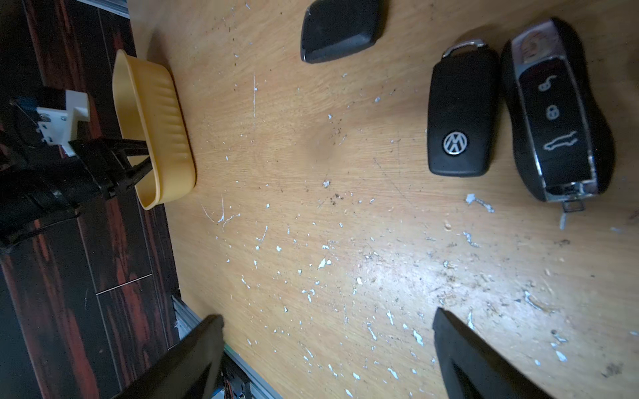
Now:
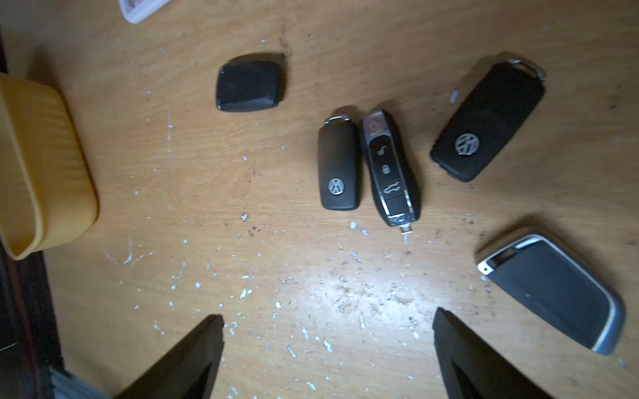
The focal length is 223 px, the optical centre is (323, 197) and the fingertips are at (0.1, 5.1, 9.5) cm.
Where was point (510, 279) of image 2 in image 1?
out of view
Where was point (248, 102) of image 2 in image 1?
[338, 44]
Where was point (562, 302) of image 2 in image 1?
out of view
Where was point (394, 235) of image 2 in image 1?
[541, 216]
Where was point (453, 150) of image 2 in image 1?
out of view
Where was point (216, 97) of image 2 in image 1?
[301, 47]
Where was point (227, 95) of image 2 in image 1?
[313, 41]
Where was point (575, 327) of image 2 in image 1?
out of view
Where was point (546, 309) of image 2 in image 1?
out of view
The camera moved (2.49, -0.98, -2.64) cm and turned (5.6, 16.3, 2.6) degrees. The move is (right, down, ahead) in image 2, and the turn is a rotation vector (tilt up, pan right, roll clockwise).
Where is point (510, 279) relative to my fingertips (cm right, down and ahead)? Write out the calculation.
Same point in image 1: out of view, so can't triangulate
Estimated depth ~ 13.9 cm
Right of the camera ~ 11.6 cm
Down from the camera ~ 4.8 cm
Offset = (right, down, depth) - fingertips = (11.6, 4.8, 13.9) - (0.1, 5.1, 9.5) = (11.5, -0.3, 4.4) cm
Would the fingertips close on that exact spot? no
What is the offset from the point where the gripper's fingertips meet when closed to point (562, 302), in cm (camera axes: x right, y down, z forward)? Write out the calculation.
Same point in image 1: out of view, so can't triangulate
Estimated depth ~ 13.0 cm
Right of the camera ~ 14.0 cm
Down from the camera ~ 5.7 cm
Offset = (right, down, depth) - fingertips = (14.0, 5.7, 13.0) - (0.1, 5.1, 9.5) = (13.9, 0.6, 3.5) cm
Would the fingertips close on that exact spot? no
